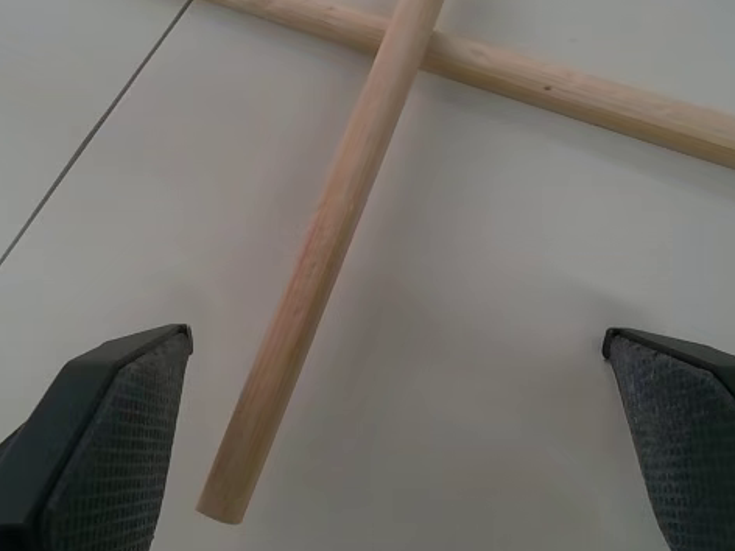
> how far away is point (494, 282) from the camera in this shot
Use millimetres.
104 millimetres or so.
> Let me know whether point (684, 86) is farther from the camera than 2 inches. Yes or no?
Yes.
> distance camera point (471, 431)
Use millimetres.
The camera is 99 millimetres from point (471, 431).
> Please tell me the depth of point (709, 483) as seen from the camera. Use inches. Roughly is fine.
3 inches.
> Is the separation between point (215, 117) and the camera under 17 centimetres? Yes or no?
Yes.
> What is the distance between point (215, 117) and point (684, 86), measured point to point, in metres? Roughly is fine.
The distance is about 0.08 metres.
